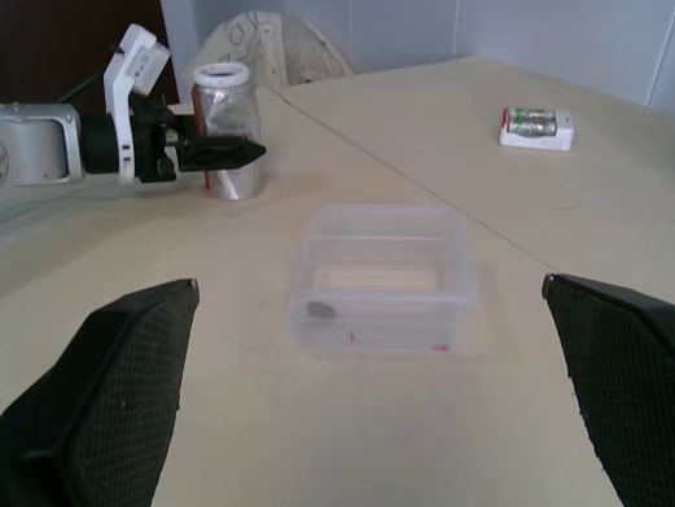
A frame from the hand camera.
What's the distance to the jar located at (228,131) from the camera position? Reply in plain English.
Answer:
Along the camera's viewing axis, the jar located at (228,131) is 17.0 inches out.
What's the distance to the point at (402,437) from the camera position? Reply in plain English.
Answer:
Along the camera's viewing axis, the point at (402,437) is 9.6 inches out.
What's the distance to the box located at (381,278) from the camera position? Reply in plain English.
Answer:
Along the camera's viewing axis, the box located at (381,278) is 13.9 inches out.
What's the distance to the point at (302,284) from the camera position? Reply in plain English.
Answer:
Along the camera's viewing axis, the point at (302,284) is 12.8 inches out.
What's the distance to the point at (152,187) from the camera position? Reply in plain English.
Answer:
Along the camera's viewing axis, the point at (152,187) is 19.0 inches out.
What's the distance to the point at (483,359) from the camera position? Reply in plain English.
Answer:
Along the camera's viewing axis, the point at (483,359) is 11.3 inches out.
